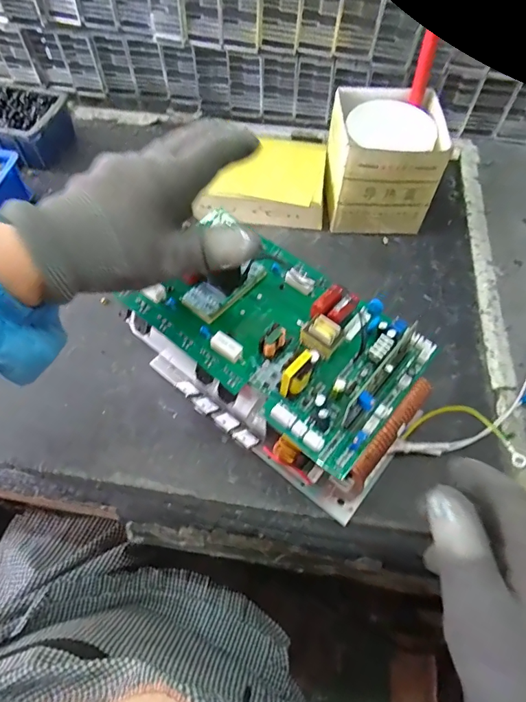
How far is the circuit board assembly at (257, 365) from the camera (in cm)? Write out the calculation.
Edge pixels: (119, 294), (369, 493)
Actual span ≈ 26.1 cm
Apparent span = √((369 − 119)² + (493 − 294)²) = 320 px
Focal length ≈ 430 px
Depth = focal length × actual span ÷ apparent span = 430 × 26.1 ÷ 320 = 35.1 cm
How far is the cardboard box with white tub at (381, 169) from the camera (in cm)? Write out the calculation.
Edge pixels: (389, 88), (389, 234)
Actual span ≈ 16.7 cm
Apparent span = 234 − 88 = 146 px
Depth = focal length × actual span ÷ apparent span = 430 × 16.7 ÷ 146 = 49.2 cm
